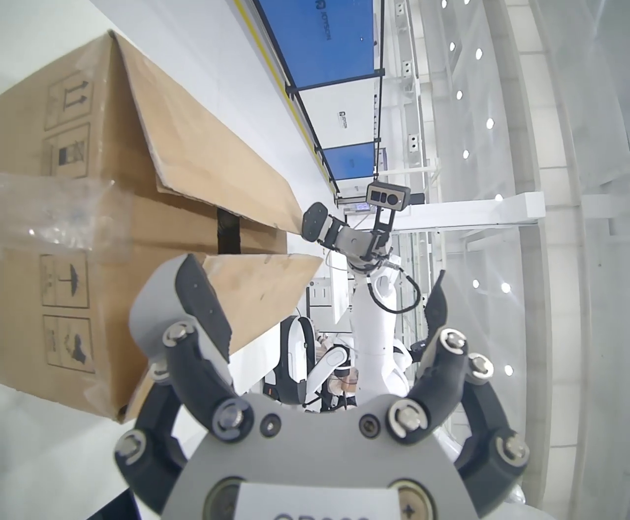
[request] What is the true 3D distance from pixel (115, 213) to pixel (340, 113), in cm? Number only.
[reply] 368.7
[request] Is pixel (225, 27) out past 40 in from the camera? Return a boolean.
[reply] true
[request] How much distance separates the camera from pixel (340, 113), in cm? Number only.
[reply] 321.5
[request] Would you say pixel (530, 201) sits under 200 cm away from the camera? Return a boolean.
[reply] false
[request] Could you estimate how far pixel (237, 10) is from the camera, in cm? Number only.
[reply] 169.3
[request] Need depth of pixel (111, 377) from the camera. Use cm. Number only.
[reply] 13.2
